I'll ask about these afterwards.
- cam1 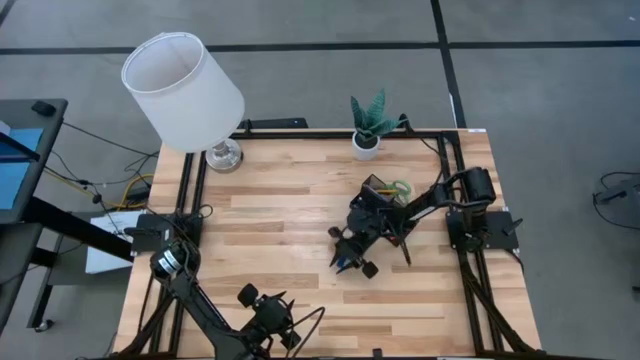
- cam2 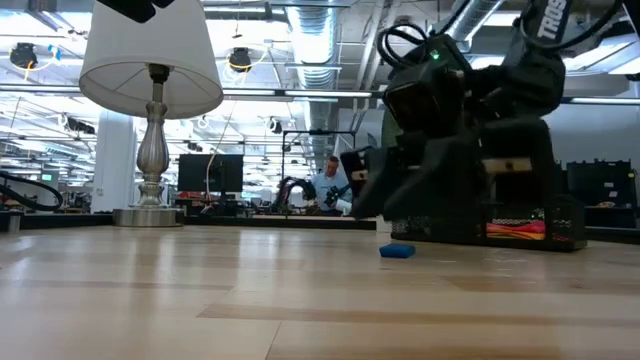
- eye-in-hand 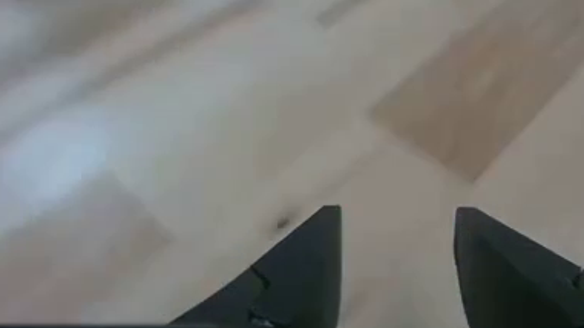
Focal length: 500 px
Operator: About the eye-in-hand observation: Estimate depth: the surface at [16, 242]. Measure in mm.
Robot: 157
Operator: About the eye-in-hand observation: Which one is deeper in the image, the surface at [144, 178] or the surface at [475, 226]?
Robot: surface at [144, 178]
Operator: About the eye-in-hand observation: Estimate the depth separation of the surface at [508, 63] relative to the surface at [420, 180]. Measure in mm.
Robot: 32
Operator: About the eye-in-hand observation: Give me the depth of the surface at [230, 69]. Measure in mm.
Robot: 200
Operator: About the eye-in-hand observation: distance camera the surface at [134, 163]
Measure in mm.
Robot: 173
